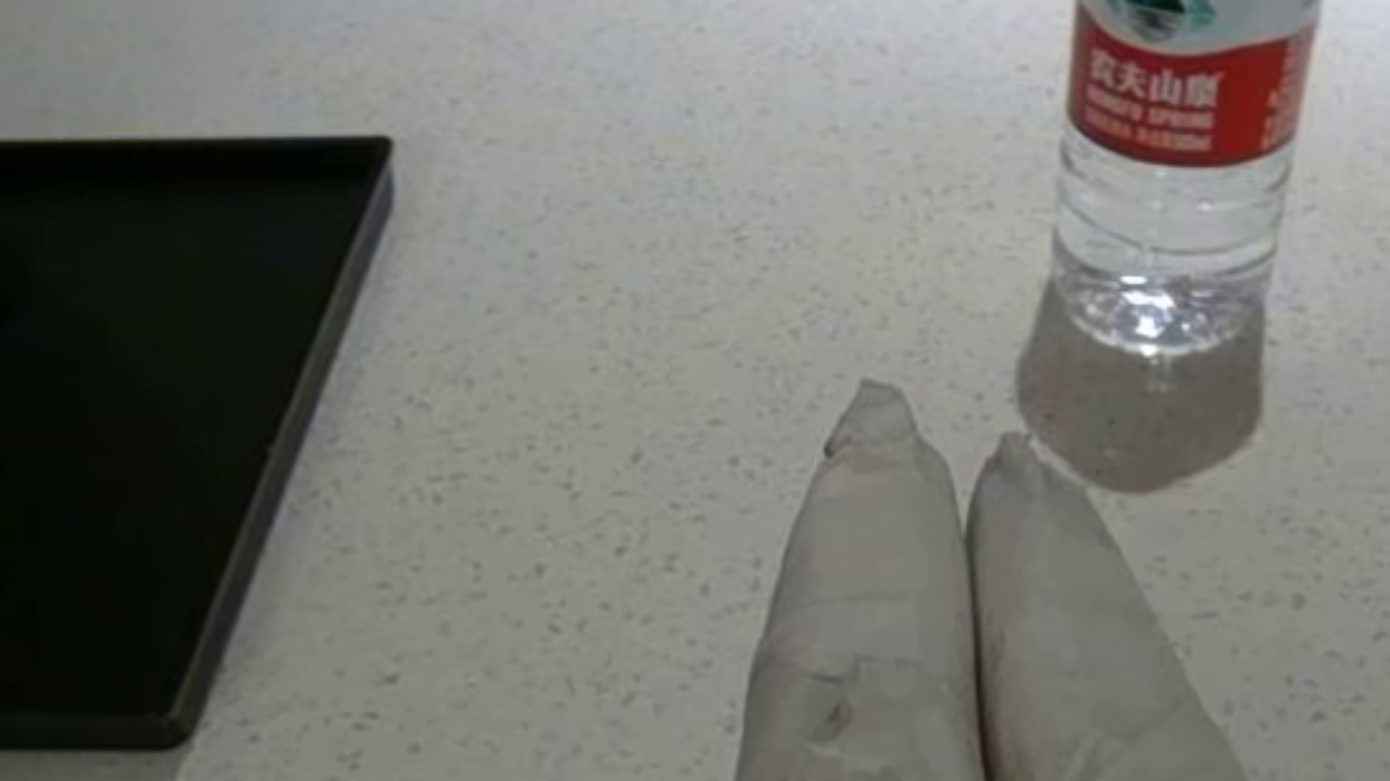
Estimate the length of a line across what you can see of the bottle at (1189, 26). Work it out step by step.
Actual size ≈ 5.8 cm
Endpoints: (1074, 13), (1313, 40)
Apparent size = √((1313 - 1074)² + (40 - 13)²) = 241 px
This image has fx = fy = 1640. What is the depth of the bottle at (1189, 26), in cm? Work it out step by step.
Depth = focal length × actual size / apparent size = 1640 × 5.8 / 241 = 39.5 cm
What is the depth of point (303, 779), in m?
0.360
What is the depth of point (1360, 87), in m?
0.560
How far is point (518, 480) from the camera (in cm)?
42.7
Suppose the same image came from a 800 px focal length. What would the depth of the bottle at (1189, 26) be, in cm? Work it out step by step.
Depth = focal length × actual size / apparent size = 800 × 5.8 / 241 = 19.3 cm
